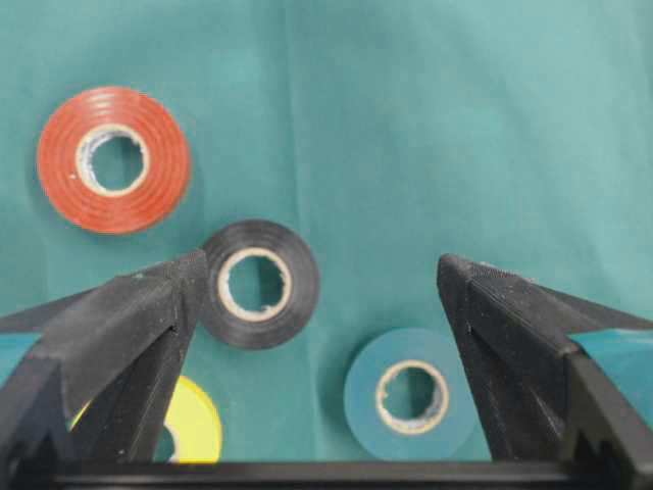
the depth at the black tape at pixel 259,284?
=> Depth: 36 centimetres.
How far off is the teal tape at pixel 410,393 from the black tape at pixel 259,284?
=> Roughly 10 centimetres in a straight line.
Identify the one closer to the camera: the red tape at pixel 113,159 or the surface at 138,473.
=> That would be the surface at 138,473.
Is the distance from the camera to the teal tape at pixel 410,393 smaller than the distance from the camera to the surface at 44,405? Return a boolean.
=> false
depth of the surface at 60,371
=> 9 centimetres from the camera.
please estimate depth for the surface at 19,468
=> Estimated at 9 centimetres.
